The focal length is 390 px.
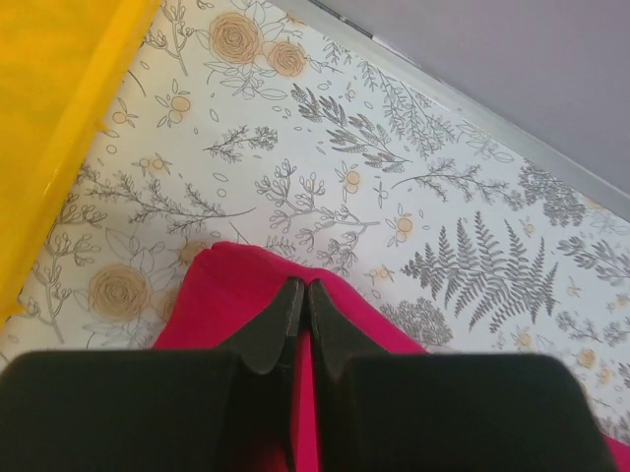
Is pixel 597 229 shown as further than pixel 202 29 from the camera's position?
Yes

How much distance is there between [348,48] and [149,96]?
0.524 feet

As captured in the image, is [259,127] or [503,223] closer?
[259,127]

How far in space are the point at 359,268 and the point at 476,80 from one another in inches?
7.54

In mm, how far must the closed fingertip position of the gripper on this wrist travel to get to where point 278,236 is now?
142

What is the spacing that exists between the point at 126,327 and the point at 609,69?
1.232 feet

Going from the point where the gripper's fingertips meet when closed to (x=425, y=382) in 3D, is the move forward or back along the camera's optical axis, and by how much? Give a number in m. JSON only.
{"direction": "back", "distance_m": 0.118}

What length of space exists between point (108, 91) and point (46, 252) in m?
0.112

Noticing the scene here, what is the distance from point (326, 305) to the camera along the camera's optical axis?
11.1 centimetres

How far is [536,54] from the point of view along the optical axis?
0.276 meters

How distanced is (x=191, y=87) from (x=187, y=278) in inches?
5.39

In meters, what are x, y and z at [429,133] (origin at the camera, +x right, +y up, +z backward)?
(0.102, 0.089, -0.322)

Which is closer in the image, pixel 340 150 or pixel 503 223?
pixel 340 150

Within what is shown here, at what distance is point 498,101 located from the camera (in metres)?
0.339

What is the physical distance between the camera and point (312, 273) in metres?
0.284

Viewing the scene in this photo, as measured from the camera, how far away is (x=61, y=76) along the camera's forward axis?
25.0cm

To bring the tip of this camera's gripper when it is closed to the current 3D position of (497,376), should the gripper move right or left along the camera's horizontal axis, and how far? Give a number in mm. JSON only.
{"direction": "right", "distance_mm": 17}

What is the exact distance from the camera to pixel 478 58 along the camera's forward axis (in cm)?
30.3

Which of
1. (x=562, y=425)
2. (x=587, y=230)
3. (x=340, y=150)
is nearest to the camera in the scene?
(x=562, y=425)

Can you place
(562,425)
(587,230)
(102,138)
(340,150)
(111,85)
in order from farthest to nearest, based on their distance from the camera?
(587,230)
(340,150)
(102,138)
(111,85)
(562,425)

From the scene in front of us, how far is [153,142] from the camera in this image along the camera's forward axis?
268mm

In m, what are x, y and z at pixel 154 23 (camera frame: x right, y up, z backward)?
(-0.108, 0.153, -0.270)

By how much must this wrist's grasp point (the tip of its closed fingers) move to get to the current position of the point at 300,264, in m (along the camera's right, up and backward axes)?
(-0.004, 0.000, -0.142)

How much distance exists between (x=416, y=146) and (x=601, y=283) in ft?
0.749

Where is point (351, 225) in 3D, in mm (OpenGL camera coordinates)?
(35, 11, -303)

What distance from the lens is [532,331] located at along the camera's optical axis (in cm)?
34.1

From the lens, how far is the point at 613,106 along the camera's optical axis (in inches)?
11.47
